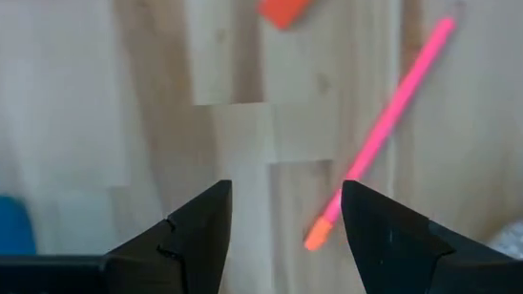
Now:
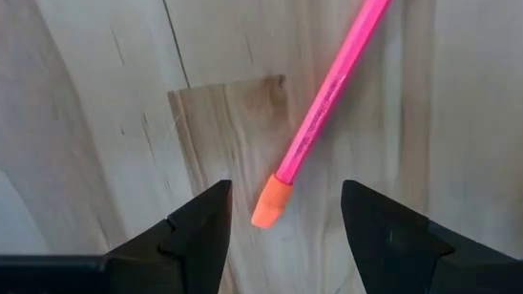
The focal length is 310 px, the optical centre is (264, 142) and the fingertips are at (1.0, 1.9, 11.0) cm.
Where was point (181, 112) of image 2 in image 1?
[272, 177]
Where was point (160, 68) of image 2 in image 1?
[265, 150]
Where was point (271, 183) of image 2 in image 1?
[320, 222]
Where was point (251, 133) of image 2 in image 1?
[310, 191]
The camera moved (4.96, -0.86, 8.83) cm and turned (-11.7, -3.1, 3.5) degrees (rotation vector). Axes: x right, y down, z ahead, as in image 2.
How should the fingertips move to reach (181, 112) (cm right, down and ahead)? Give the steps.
Match in image 1: (272, 177)
Lens distortion: small
With the camera's turn undone = (272, 177) rotated by (11.7, 3.1, -3.5) degrees = (289, 112)
Parallax in x = 289 − 181 = 108 px
Pixels from centre = 289 − 264 = 25 px
Depth = (focal length × move right − pixels from centre × move ahead) ÷ parallax = (310 × 4.96 − 25 × 8.83) ÷ 108 = (1537.6 − 220.75) ÷ 108 = 1316.85 ÷ 108 = 12.2 cm
Right of the camera = (x − centre x) × depth ÷ focal length = (181 − 264) × 12.2 ÷ 310 = -3.3 cm
Down from the camera = (y − centre y) × depth ÷ focal length = (112 − 142) × 12.2 ÷ 310 = -1.2 cm
From the fingertips = (right, down, depth) − fingertips = (-3.3, -1.2, 12.2) − (1.0, 1.9, 11.0) = (-4.3, -3.1, 1.2) cm
Between the fingers? no
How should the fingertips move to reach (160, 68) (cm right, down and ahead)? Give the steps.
Match in image 1: (265, 150)
Lens distortion: small
With the camera's turn undone = (265, 150) rotated by (11.7, 3.1, -3.5) degrees = (281, 85)
Parallax in x = 281 − 160 = 121 px
Pixels from centre = 281 − 264 = 17 px
Depth = (focal length × move right − pixels from centre × move ahead) ÷ parallax = (310 × 4.96 − 17 × 8.83) ÷ 121 = (1537.6 − 150.11) ÷ 121 = 1387.49 ÷ 121 = 11.5 cm
Right of the camera = (x − centre x) × depth ÷ focal length = (160 − 264) × 11.5 ÷ 310 = -3.9 cm
Down from the camera = (y − centre y) × depth ÷ focal length = (68 − 142) × 11.5 ÷ 310 = -2.7 cm
From the fingertips = (right, down, depth) − fingertips = (-3.9, -2.7, 11.5) − (1.0, 1.9, 11.0) = (-4.9, -4.6, 0.5) cm
Between the fingers? no
